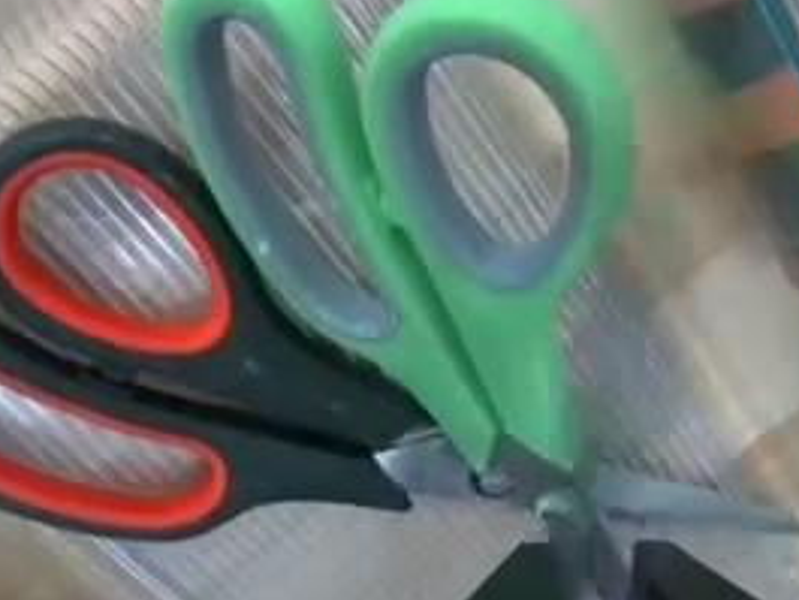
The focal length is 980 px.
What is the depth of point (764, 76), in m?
0.16
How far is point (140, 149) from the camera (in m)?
0.16
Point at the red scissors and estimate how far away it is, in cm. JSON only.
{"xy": [188, 417], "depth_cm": 18.0}
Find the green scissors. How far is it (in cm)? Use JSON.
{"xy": [456, 333], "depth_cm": 16.9}
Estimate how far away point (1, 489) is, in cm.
18.0
